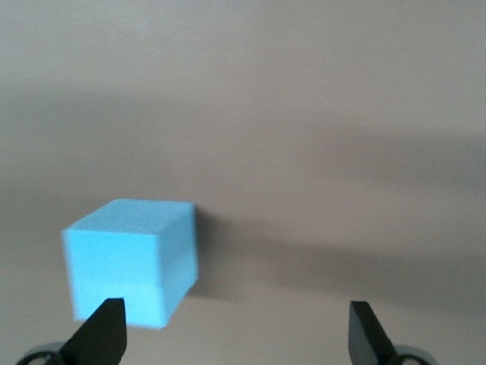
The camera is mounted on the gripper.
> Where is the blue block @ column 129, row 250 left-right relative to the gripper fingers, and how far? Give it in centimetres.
For the blue block @ column 129, row 250: 6.7 cm left.
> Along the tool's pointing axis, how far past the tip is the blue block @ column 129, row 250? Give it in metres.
Around 0.056 m forward.
